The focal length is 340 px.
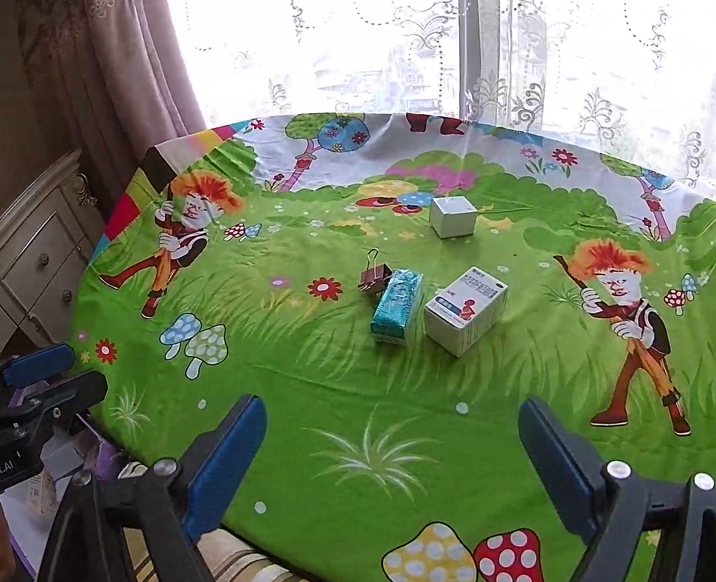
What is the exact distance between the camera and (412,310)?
0.986 ft

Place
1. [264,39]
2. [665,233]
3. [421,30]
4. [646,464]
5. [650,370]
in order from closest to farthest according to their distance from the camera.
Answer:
[646,464]
[650,370]
[665,233]
[421,30]
[264,39]

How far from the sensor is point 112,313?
14.13 inches

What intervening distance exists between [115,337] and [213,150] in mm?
360

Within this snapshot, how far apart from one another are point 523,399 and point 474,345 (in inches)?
2.61

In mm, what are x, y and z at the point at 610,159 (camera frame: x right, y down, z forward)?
(422, -232, 427)

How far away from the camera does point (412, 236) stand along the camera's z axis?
407mm

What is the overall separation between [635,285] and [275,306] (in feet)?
1.358

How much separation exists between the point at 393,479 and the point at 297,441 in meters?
0.082

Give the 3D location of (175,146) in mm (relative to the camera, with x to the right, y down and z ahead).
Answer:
(-314, -243, 478)

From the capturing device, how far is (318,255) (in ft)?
1.321

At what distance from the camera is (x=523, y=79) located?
1.452 feet

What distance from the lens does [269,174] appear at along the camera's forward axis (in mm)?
562

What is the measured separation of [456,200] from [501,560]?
375 mm

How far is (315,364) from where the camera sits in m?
0.298

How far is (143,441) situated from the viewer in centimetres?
25.7

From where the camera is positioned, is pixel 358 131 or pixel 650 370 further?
pixel 358 131

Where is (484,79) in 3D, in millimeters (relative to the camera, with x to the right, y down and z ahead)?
(209, -373, 479)

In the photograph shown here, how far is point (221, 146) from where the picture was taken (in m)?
0.546

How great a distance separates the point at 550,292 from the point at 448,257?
0.120 meters

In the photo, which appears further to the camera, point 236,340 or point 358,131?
point 358,131

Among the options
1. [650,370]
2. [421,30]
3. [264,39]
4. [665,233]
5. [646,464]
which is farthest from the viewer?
[264,39]

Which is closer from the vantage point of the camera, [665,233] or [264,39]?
[665,233]
